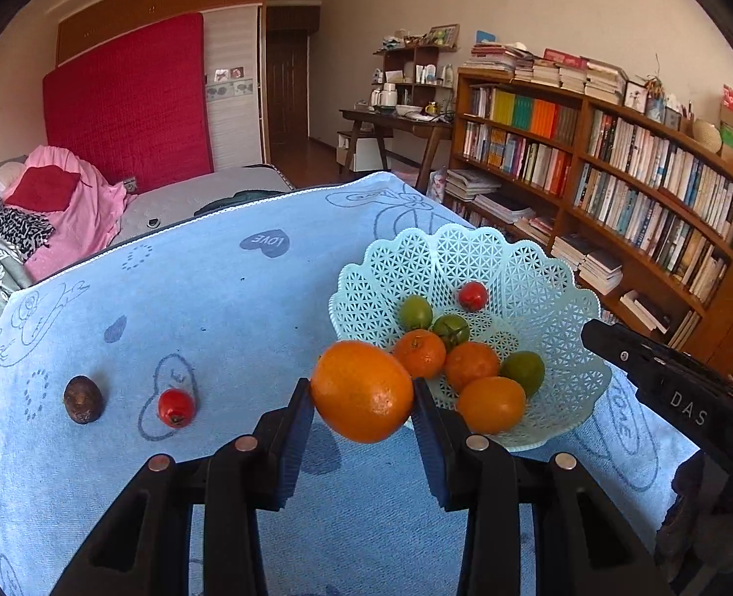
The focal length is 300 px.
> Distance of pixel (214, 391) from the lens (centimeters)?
20.6
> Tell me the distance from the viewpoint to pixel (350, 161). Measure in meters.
2.647
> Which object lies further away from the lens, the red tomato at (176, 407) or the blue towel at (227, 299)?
blue towel
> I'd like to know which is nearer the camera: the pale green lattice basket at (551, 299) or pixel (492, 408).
pixel (492, 408)
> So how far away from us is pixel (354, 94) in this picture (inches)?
120.3
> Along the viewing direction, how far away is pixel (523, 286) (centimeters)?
26.3
